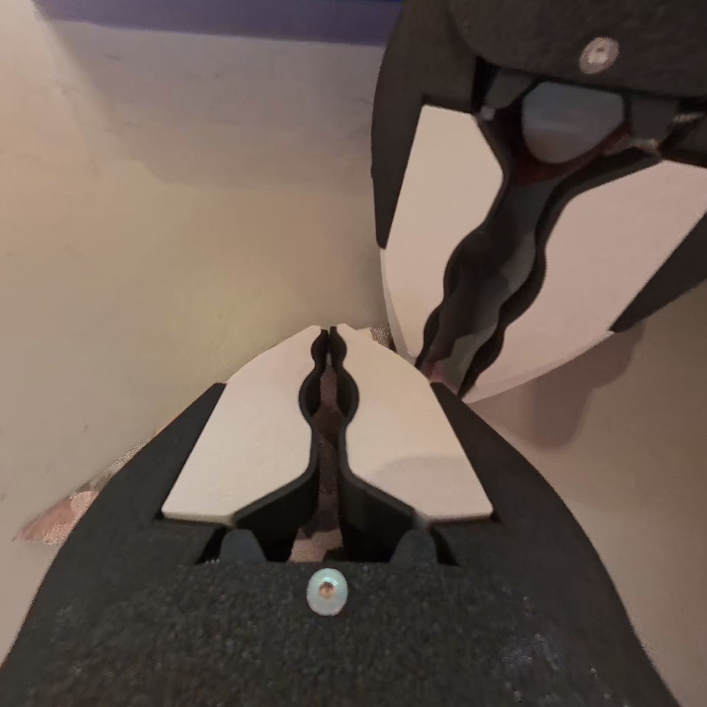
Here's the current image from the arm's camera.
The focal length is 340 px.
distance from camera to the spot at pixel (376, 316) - 158 millimetres.
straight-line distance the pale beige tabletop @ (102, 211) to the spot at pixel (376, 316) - 142 millimetres.
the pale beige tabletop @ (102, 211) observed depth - 158 millimetres.
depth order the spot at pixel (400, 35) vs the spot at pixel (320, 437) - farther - The spot at pixel (320, 437).
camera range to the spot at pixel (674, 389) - 159 millimetres.
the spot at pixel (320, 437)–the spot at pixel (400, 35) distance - 132 millimetres.
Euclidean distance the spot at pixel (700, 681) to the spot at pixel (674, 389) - 111 millimetres.
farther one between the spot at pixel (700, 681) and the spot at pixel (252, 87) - The spot at pixel (252, 87).
